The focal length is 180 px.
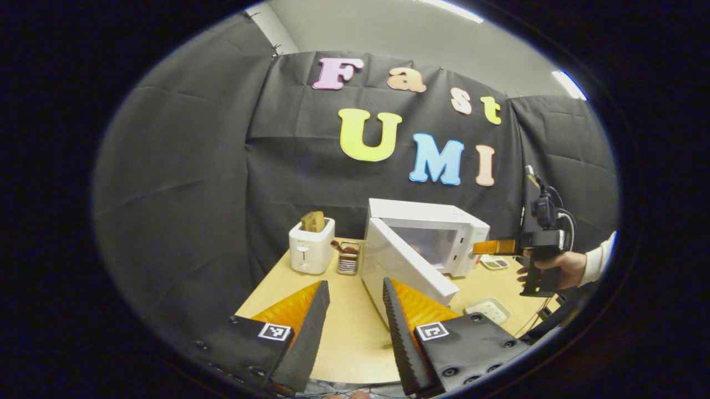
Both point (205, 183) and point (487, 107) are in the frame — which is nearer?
point (205, 183)

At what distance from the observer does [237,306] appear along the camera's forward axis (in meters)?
0.665

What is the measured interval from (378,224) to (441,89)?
120.9 centimetres

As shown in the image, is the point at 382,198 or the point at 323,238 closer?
the point at 323,238

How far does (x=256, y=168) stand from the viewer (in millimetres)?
845

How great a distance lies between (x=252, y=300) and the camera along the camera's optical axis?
0.394m

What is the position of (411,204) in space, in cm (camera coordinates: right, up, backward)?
(25.5, -0.7, -76.5)

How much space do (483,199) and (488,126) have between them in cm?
66.8

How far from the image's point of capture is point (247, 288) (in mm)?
806

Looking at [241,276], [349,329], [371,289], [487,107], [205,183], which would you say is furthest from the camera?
[487,107]

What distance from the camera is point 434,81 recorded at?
879 mm

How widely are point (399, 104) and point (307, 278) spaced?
113.9 centimetres

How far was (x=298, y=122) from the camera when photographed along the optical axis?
84.4 cm

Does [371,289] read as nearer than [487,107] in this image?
Yes

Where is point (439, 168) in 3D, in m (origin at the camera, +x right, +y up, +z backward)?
(0.536, 0.251, -1.006)

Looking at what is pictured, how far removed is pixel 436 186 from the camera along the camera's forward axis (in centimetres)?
102.3

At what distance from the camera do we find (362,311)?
428mm

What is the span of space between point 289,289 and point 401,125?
1076 millimetres

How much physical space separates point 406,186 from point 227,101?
1121 mm

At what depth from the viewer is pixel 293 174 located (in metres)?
0.891

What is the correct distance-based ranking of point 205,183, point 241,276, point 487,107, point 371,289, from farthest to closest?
point 487,107
point 241,276
point 205,183
point 371,289

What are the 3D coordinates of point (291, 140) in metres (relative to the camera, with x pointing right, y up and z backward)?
(-0.337, 0.383, -0.855)

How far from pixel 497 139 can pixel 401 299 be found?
155.5 centimetres
